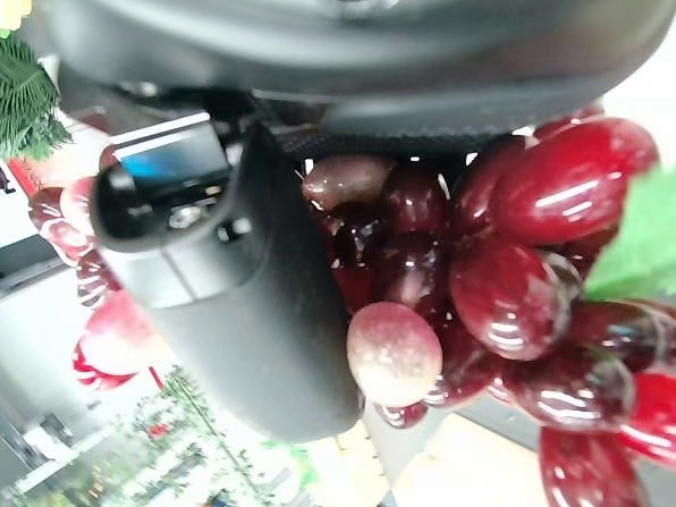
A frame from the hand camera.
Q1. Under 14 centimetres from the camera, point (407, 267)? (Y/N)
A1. Y

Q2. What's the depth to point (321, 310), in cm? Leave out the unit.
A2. 7.1

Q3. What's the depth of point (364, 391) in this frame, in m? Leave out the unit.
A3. 0.078

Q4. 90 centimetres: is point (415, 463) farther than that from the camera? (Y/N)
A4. N

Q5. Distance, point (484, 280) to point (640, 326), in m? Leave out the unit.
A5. 0.052

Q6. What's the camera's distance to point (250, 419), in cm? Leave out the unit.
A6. 7.7

